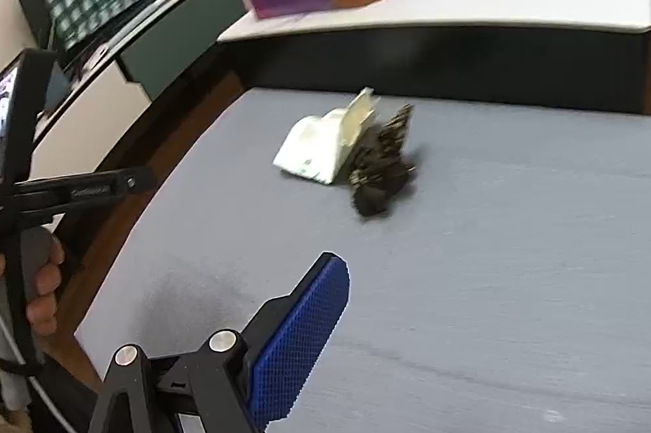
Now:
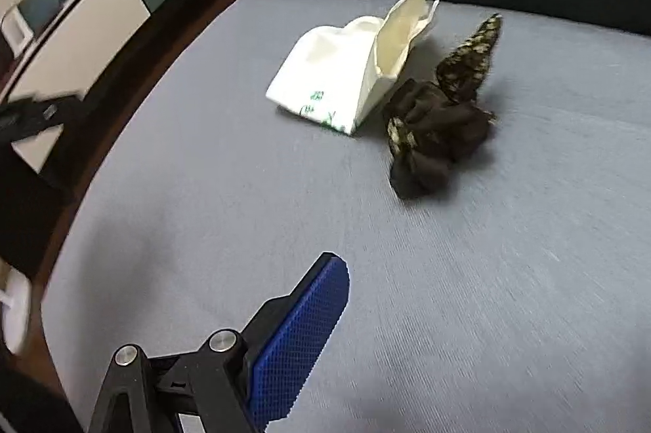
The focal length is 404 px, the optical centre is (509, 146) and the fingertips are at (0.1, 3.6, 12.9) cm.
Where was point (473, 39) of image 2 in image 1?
[395, 119]
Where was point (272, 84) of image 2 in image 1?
[277, 156]
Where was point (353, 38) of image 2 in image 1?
[328, 123]
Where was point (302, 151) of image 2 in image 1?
[298, 198]
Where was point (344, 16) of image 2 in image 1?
[321, 108]
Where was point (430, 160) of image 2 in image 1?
[374, 189]
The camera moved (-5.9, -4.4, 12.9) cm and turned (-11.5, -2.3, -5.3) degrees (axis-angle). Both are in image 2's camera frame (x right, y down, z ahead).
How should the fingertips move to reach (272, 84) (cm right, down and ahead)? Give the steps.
Match in image 1: (277, 156)
Lens distortion: too large to triangulate
Depth by eye ~ 23.2 cm
Right of the camera ~ -15.7 cm
Down from the camera ~ -4.1 cm
Offset = (right, down, depth) - fingertips = (-15.7, -4.1, 23.2) - (0.1, 3.6, 12.9) = (-15.8, -7.7, 10.3) cm
Would the fingertips close on that exact spot? no
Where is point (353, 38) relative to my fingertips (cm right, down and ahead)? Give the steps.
Match in image 1: (328, 123)
Lens distortion: too large to triangulate
Depth by eye ~ 26.6 cm
Right of the camera ~ -11.1 cm
Down from the camera ~ -7.7 cm
Offset = (right, down, depth) - fingertips = (-11.1, -7.7, 26.6) - (0.1, 3.6, 12.9) = (-11.2, -11.3, 13.7) cm
Would the fingertips close on that exact spot? no
